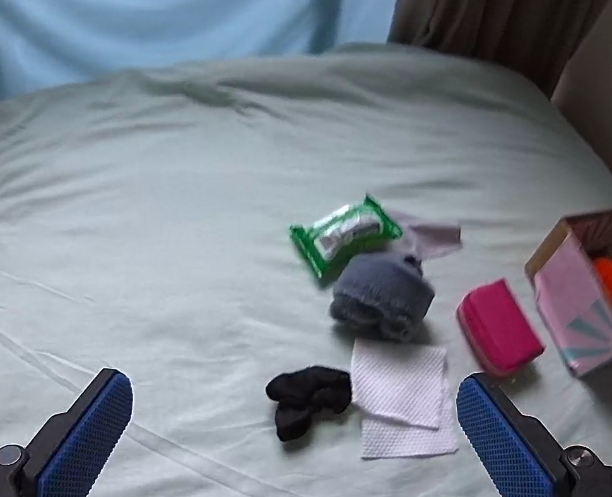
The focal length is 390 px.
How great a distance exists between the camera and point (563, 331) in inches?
15.11

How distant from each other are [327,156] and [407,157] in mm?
124

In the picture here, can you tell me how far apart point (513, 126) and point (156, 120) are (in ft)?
2.18

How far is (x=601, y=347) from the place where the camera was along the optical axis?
1.079 feet

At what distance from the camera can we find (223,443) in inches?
11.37

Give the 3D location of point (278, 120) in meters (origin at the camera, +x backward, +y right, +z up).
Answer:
(-0.578, -0.041, 0.199)

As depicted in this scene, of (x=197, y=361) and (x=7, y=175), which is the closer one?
(x=197, y=361)

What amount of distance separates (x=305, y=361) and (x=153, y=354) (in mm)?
141

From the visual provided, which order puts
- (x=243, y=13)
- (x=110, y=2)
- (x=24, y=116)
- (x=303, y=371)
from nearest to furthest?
(x=303, y=371) → (x=24, y=116) → (x=110, y=2) → (x=243, y=13)

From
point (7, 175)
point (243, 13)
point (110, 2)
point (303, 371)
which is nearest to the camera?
point (303, 371)

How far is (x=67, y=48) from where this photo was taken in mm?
696

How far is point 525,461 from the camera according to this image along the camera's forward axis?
0.220 ft

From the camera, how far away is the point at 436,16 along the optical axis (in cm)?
70.3

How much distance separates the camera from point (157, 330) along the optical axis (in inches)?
13.49

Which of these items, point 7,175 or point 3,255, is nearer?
point 3,255

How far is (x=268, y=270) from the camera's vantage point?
40.6 centimetres

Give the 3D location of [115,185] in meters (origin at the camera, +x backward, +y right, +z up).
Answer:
(-0.453, -0.243, 0.084)

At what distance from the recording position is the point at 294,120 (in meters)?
0.58

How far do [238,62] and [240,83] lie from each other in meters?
0.06

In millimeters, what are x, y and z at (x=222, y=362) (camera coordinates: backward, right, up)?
(-334, -75, -103)

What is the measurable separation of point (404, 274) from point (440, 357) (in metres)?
0.10

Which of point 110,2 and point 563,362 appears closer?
point 563,362

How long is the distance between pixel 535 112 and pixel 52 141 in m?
0.94
